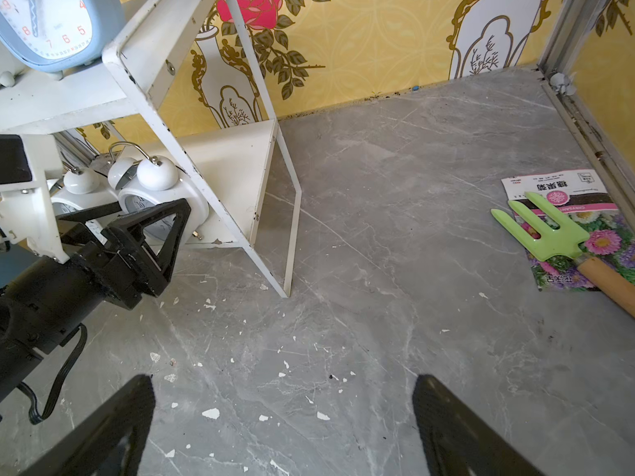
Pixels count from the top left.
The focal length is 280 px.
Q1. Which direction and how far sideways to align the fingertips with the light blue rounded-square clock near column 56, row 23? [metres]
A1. Left by 0.168 m.

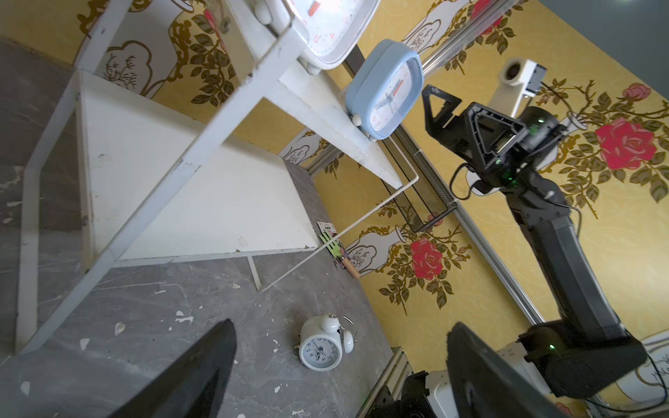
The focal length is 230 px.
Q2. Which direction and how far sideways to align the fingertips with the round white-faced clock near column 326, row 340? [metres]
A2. Left by 0.019 m.

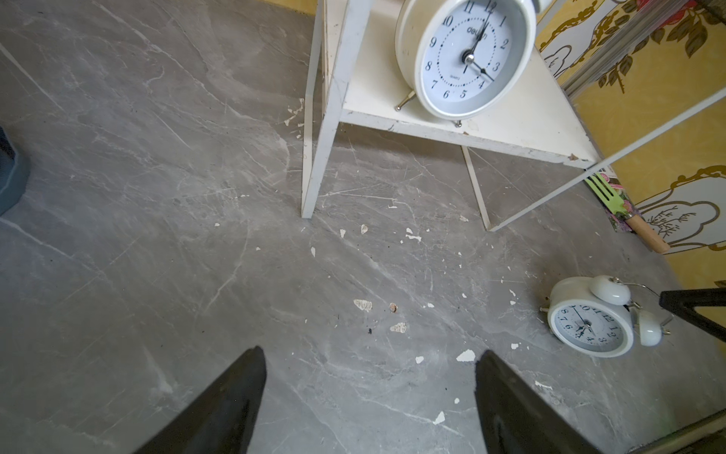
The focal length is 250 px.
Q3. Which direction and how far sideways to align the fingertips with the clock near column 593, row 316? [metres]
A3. Right by 0.282 m.

